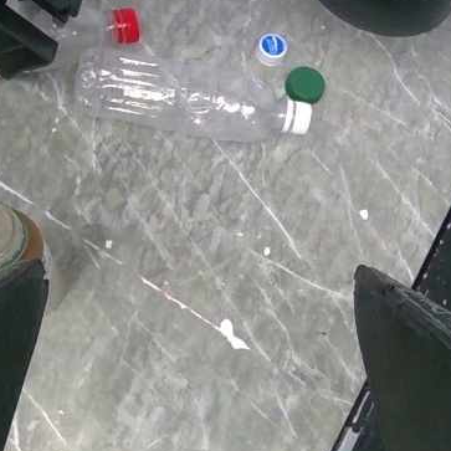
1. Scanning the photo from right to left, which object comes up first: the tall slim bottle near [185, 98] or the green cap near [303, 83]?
The green cap
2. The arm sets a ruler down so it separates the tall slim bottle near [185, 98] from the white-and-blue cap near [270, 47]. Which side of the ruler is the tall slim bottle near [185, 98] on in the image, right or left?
Left
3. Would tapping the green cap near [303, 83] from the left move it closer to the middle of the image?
No
